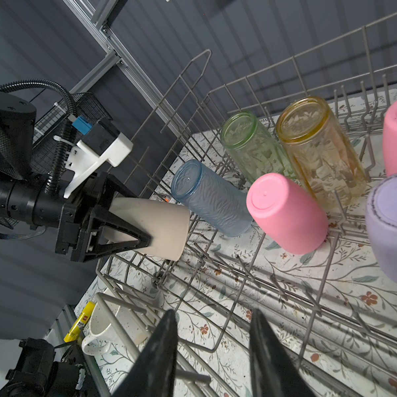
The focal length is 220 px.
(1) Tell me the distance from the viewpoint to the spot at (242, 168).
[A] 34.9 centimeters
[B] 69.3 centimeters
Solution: [A] 34.9 centimeters
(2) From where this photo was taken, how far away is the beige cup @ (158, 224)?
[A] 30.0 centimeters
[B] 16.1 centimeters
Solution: [A] 30.0 centimeters
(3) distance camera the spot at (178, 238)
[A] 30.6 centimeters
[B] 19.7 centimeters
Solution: [A] 30.6 centimeters
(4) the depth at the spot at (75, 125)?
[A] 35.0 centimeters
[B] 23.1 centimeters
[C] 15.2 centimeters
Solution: [B] 23.1 centimeters
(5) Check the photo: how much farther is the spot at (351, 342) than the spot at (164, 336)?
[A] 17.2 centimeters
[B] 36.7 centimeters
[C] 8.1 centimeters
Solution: [A] 17.2 centimeters
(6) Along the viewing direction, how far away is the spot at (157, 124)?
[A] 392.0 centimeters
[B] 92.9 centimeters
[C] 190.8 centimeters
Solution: [B] 92.9 centimeters
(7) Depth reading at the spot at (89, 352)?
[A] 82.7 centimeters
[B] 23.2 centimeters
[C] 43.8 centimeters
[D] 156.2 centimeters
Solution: [C] 43.8 centimeters
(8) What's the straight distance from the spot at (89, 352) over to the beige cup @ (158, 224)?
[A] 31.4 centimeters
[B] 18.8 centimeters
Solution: [A] 31.4 centimeters
